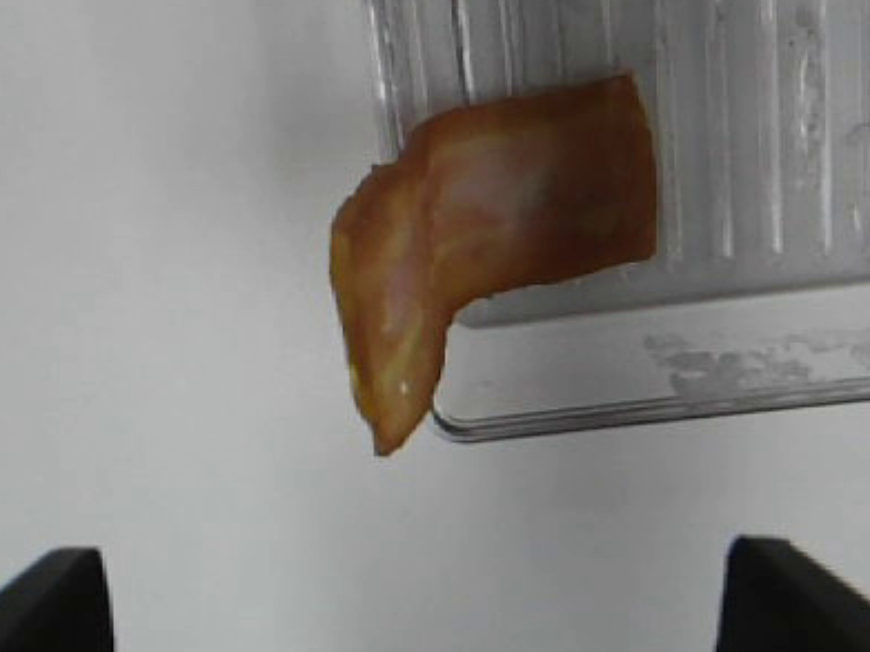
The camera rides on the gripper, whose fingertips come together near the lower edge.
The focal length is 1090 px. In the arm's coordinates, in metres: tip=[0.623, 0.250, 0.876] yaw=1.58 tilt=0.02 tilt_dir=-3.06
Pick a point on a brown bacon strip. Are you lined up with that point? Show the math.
Brown bacon strip: at (483, 236)
Where the gripper would land: (406, 396)
Error right in the image ≈ 0.018 m
Error up in the image ≈ 0.008 m
Image right, in the arm's axes = (cos(yaw), sin(yaw)) = (cos(1.58), sin(1.58)) = (-0.009, 1.000)
Image up, in the arm's axes = (-sin(yaw), cos(yaw)) = (-1.000, -0.009)
Move = error right × image right + error up × image up = 0.018 × (-0.009, 1.000) + 0.008 × (-1.000, -0.009) = (-0.008, 0.018) m
Target = tip + move = (0.623, 0.250) + (-0.008, 0.018) = (0.615, 0.268) m
Length of the move = √((-0.008)² + 0.018²) = 0.01970 m
Lined up (within 0.02 m)? 0.01970 < 0.02, so yes
